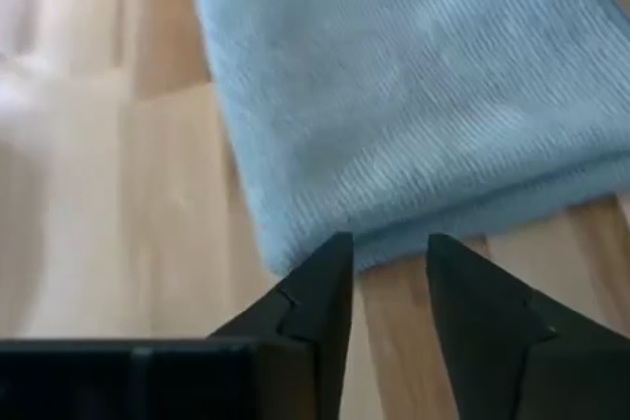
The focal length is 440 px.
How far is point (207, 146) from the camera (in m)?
0.17
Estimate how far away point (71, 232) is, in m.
0.17
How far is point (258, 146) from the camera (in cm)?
14.1
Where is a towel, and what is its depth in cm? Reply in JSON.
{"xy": [453, 98], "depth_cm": 14.2}
